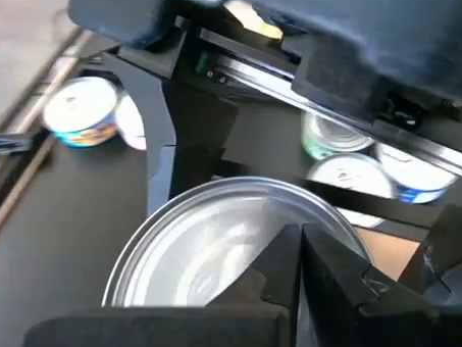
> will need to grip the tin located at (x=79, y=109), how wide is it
Approx. 8.1 centimeters.
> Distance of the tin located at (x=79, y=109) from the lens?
Approx. 37.7 centimeters.
